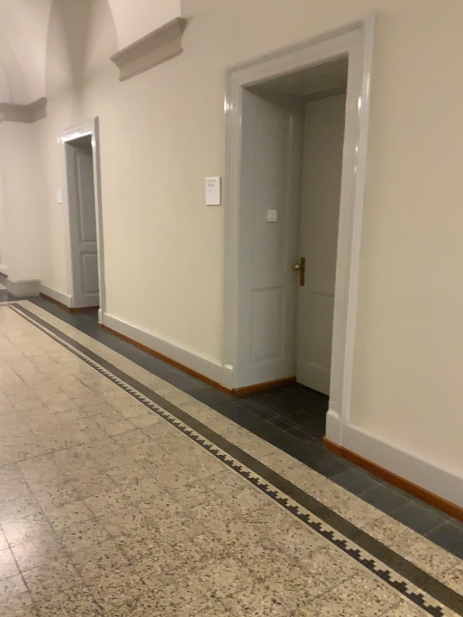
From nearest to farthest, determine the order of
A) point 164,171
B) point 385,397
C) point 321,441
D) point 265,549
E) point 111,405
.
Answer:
1. point 265,549
2. point 385,397
3. point 321,441
4. point 111,405
5. point 164,171

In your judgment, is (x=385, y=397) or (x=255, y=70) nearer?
(x=385, y=397)

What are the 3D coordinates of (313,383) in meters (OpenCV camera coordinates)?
(0.69, 0.68, 4.28)

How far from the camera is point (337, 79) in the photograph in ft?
11.5

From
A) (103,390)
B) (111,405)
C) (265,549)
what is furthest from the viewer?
(103,390)

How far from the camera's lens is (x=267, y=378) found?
14.1 ft

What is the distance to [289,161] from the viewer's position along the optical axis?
407cm

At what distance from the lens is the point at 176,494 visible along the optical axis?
2.72 meters

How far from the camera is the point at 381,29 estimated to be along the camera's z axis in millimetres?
2684

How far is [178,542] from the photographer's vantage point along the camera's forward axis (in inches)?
91.8

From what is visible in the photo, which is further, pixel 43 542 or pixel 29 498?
pixel 29 498

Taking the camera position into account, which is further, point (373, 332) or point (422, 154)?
point (373, 332)

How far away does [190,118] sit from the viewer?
170 inches

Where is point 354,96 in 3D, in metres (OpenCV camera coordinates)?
(0.69, -1.14, 2.84)

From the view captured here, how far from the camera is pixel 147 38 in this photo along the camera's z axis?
467 centimetres

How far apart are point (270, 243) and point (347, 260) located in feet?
3.91

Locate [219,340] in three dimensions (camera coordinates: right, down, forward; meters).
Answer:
(-0.09, 0.31, 4.17)

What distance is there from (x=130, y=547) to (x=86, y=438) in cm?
117

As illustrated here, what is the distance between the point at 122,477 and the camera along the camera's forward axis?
2.88 metres

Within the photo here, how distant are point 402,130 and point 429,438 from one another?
1.61m

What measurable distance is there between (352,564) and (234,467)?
0.95 metres

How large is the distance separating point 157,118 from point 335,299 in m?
2.73

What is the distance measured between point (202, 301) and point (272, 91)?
5.79 feet
